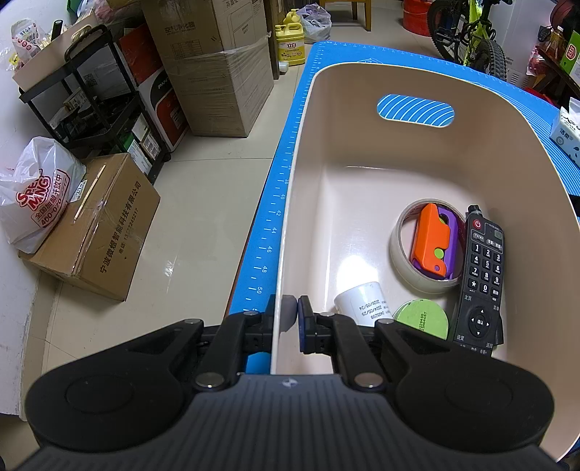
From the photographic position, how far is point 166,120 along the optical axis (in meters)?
0.88

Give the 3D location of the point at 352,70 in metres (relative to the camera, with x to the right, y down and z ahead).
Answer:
(0.052, -0.141, 0.194)

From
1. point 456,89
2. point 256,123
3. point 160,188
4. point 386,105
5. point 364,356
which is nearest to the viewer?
point 364,356

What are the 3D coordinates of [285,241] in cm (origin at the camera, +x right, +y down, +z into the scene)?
(-0.2, 0.2, 12.4)

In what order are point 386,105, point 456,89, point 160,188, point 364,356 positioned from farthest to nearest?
1. point 160,188
2. point 386,105
3. point 456,89
4. point 364,356

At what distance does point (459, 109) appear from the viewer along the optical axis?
0.672 ft

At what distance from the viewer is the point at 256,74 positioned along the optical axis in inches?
35.52

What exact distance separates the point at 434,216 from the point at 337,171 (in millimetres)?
110

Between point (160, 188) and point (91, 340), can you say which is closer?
point (91, 340)

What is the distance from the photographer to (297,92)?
36.2 centimetres

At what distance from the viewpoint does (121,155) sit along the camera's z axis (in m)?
0.68

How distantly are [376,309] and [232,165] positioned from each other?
84.3 centimetres

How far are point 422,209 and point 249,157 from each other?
0.79 metres

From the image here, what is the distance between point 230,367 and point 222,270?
70.3cm

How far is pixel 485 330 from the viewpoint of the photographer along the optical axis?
0.17 m

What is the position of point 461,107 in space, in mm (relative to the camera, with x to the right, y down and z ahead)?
(166, -126, 202)

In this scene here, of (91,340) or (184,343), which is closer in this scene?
(184,343)

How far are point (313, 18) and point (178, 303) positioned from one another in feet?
5.48

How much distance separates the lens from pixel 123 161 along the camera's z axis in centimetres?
66.6

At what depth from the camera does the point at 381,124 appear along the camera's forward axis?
24.1cm

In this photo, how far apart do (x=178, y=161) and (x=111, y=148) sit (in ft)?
0.96

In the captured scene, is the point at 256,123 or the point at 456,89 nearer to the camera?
the point at 456,89

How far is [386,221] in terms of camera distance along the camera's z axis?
252 millimetres
